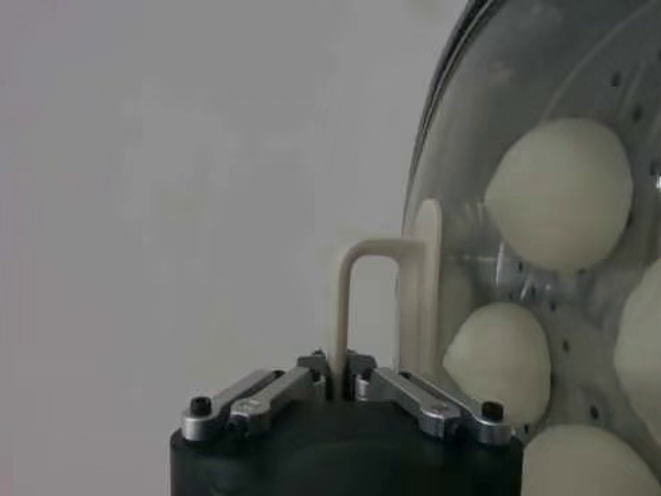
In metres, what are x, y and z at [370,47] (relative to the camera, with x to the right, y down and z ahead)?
(0.047, -0.233, 0.518)

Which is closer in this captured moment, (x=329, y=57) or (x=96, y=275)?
(x=96, y=275)

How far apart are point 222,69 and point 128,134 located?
0.128 meters

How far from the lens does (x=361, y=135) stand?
20.16 inches

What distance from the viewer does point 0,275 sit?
461mm

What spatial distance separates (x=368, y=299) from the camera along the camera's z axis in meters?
0.510

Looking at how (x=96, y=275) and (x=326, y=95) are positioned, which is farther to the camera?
(x=326, y=95)

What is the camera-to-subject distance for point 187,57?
496mm

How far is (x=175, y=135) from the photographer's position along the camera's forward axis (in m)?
0.489

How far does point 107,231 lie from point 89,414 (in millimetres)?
198

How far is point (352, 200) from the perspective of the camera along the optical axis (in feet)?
1.677

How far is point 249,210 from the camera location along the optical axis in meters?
0.498

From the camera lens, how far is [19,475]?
453mm

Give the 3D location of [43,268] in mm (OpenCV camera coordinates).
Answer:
(-311, 23, 468)

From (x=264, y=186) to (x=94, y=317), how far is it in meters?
0.234

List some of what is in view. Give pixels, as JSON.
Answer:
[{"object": "cover", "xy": [586, 162]}]

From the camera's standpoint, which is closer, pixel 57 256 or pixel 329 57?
pixel 57 256

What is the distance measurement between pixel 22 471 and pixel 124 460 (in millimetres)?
105
